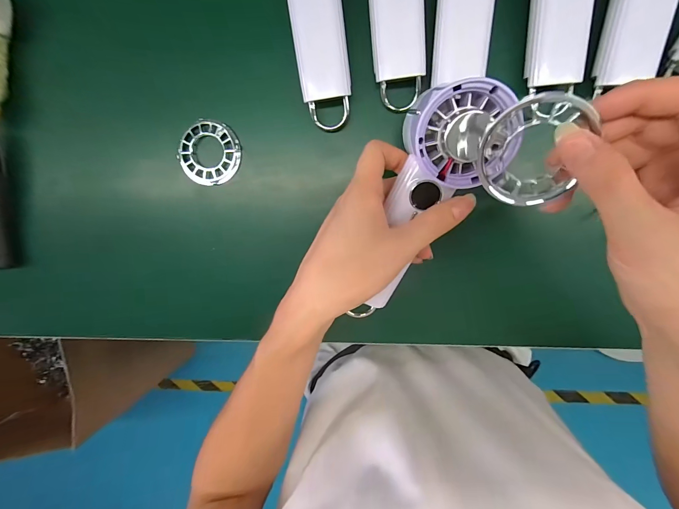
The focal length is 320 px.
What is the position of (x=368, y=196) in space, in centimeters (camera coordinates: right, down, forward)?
(1.9, -3.7, 20.7)

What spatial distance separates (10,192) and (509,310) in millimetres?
529

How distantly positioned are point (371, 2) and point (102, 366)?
0.864m

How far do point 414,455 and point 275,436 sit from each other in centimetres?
13.7

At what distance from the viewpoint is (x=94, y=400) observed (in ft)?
2.375

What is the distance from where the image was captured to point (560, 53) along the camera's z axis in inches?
9.66

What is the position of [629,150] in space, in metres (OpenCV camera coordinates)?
(0.157, -0.056, 0.174)

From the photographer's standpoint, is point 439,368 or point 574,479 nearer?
point 574,479

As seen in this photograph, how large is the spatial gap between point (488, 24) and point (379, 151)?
0.133 meters

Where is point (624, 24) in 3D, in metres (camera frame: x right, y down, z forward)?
(0.208, -0.167, 0.235)

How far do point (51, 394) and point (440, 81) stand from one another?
1377mm

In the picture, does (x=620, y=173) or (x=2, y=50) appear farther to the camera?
(x=2, y=50)

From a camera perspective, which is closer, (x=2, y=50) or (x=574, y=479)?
(x=574, y=479)

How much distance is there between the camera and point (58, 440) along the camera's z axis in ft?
3.407

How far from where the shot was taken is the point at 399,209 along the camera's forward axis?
0.234 meters

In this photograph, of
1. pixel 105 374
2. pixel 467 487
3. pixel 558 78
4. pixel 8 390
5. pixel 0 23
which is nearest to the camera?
pixel 467 487

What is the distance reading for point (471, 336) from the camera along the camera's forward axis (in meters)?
0.353

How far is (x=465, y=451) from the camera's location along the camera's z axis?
22.1 centimetres

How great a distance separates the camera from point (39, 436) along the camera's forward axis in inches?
38.70

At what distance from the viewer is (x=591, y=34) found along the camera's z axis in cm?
24.3

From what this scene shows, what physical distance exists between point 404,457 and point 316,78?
29.1 cm

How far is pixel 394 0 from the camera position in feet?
0.799

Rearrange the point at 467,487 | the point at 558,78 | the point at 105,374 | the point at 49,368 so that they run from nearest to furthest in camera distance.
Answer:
1. the point at 467,487
2. the point at 558,78
3. the point at 105,374
4. the point at 49,368
